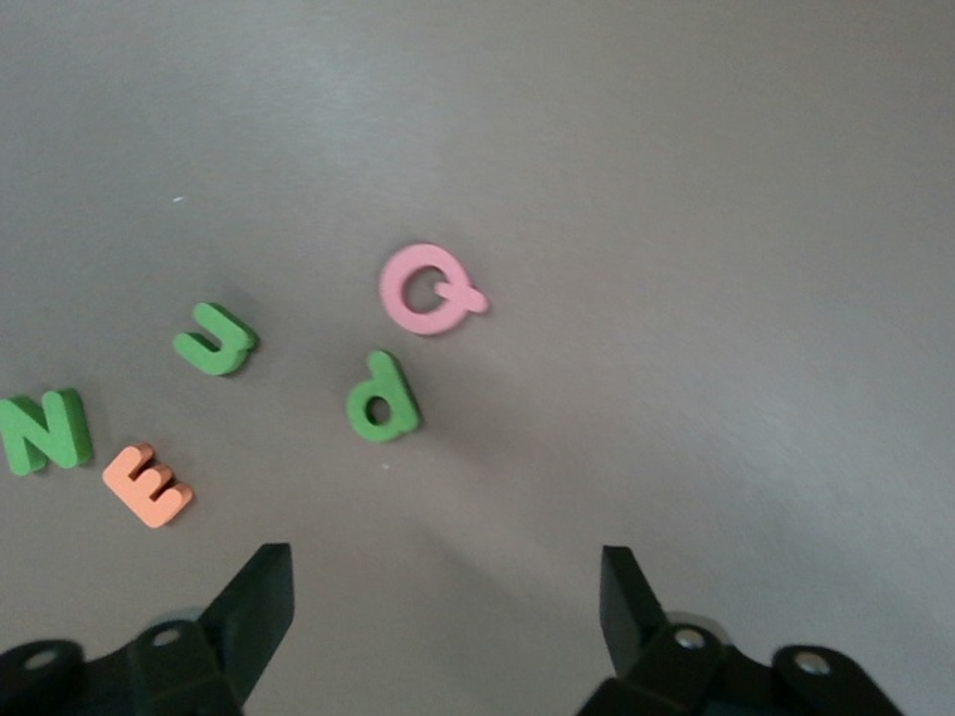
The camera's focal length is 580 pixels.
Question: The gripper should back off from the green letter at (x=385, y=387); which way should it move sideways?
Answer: right

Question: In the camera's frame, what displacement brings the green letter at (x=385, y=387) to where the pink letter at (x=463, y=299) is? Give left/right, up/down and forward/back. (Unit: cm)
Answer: right: 2.9 cm; up: 3.2 cm; back: 0.6 cm

